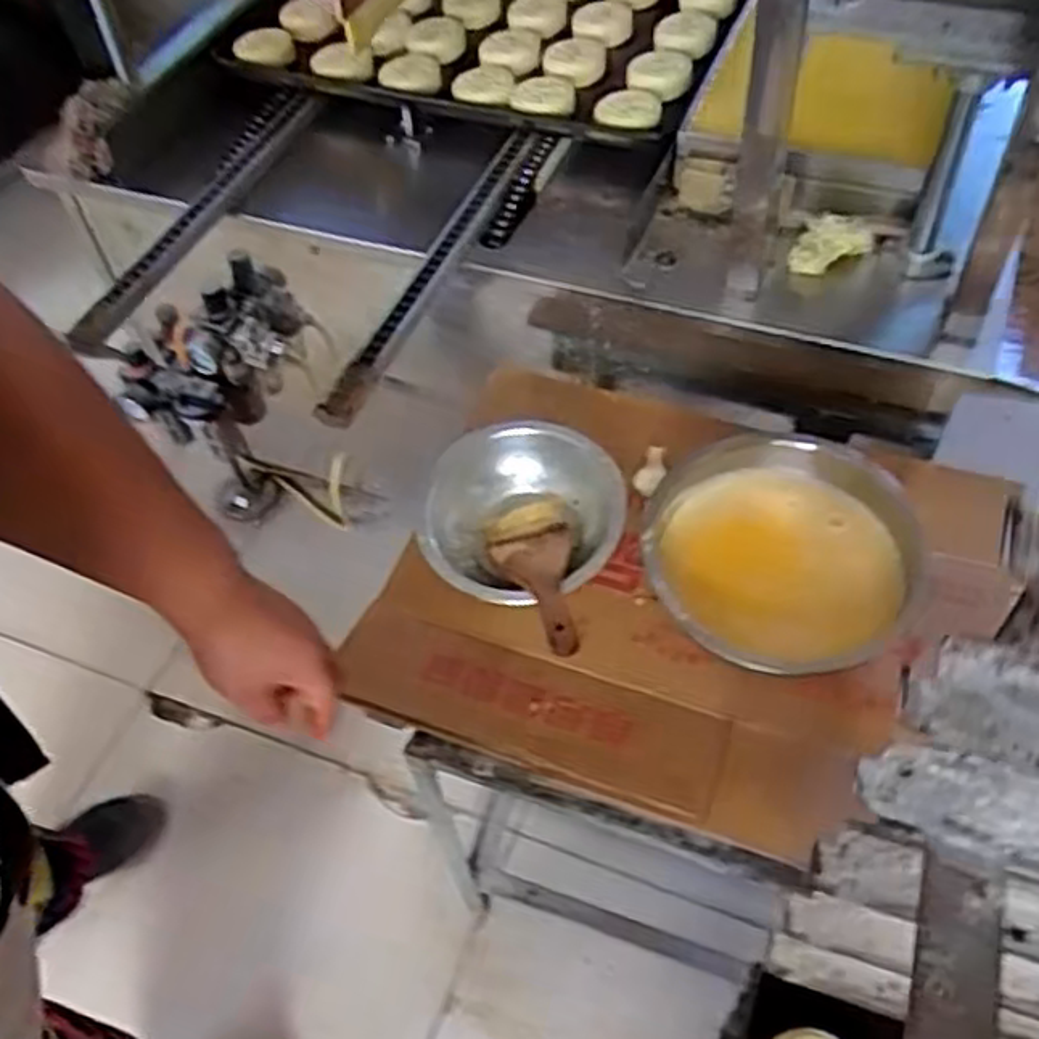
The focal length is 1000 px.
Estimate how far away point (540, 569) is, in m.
0.848
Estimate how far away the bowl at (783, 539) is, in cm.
85.6
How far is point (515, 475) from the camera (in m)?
0.867
